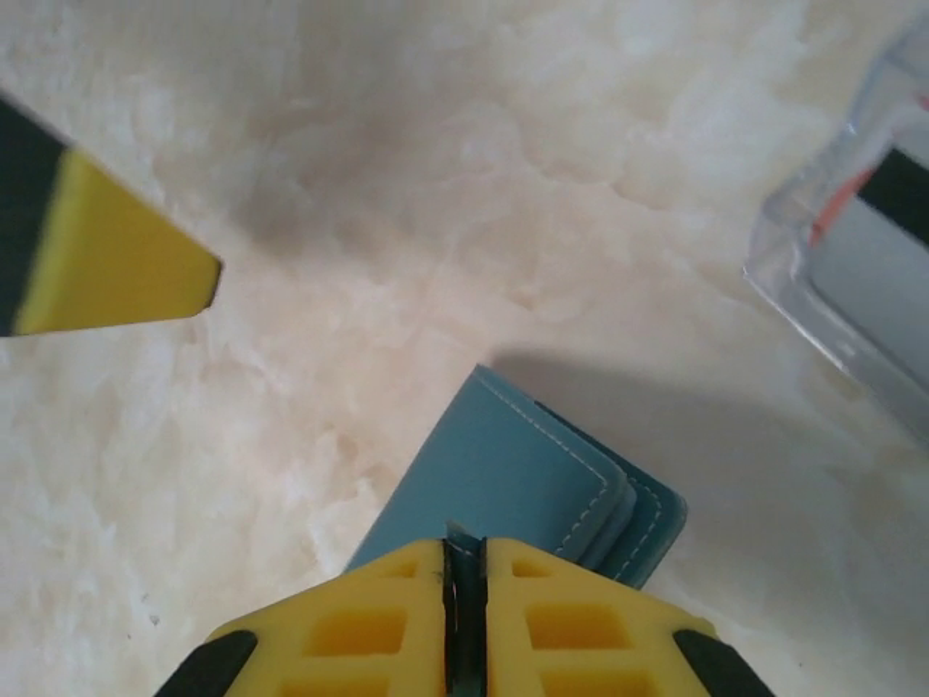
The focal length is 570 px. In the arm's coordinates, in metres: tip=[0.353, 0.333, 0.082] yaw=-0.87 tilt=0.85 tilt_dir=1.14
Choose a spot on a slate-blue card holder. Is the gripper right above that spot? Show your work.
Slate-blue card holder: pixel (501, 487)
Going straight down, the gripper lands at: (577, 553)
Gap right in the image ≈ -0.008 m
Gap up in the image ≈ 0.016 m
Image right, in the arm's axes = (cos(yaw), sin(yaw)) = (cos(-0.87), sin(-0.87)) = (0.645, -0.764)
Image up, in the arm's axes = (-sin(yaw), cos(yaw)) = (0.764, 0.645)
Move = gap right · image right + gap up · image up = -0.008 · (0.645, -0.764) + 0.016 · (0.764, 0.645) = (0.007, 0.016) m
New position = tip + move = (0.353, 0.333) + (0.007, 0.016) = (0.360, 0.349) m
Length of the move = √(0.007² + 0.016²) = 0.017 m
Lined up (within 0.02 m)? 0.017 < 0.02, so yes
